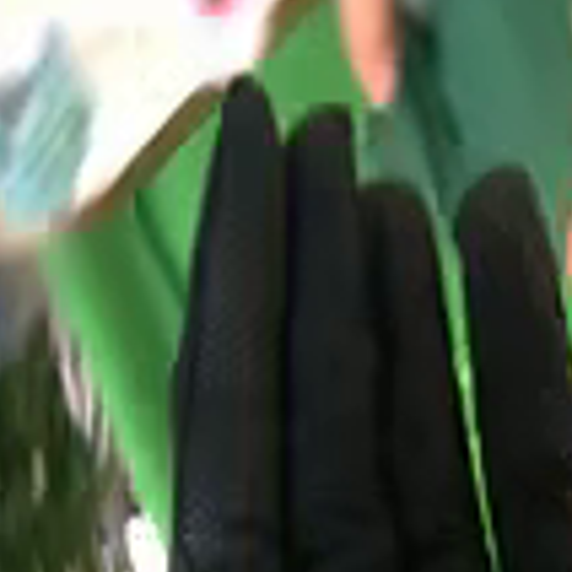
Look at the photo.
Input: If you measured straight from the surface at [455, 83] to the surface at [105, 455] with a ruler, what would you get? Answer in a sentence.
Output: Between the surface at [455, 83] and the surface at [105, 455], the distance is 8.1ft.
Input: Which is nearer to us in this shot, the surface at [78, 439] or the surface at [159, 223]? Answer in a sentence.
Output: Of the surface at [78, 439] and the surface at [159, 223], the lower depth value goes to the surface at [159, 223].
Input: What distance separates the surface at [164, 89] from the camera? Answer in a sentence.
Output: The depth of the surface at [164, 89] is 1.2ft.
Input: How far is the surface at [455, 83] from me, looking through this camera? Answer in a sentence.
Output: Relative to the camera, the surface at [455, 83] sits at a depth of 2.7ft.
